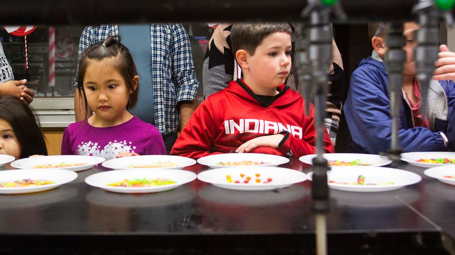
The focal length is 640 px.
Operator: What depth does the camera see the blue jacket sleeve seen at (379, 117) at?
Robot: approximately 1.734 meters
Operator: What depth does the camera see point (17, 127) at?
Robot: approximately 1.882 meters
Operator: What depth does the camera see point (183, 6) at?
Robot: approximately 0.851 meters
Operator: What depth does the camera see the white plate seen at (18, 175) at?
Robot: approximately 1.253 meters
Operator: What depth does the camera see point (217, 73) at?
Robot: approximately 1.953 meters
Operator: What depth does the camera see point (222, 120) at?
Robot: approximately 1.774 meters
